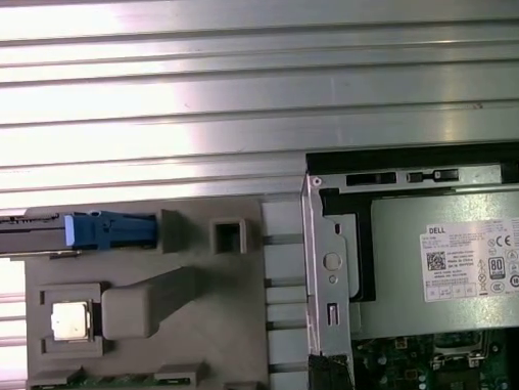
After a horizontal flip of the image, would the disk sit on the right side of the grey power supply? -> yes
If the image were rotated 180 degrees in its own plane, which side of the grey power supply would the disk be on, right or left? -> right
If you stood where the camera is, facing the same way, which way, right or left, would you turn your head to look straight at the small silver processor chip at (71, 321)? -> left
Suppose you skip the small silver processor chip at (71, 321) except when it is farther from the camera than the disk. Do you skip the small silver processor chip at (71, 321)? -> no
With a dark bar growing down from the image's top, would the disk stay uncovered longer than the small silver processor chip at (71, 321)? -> no
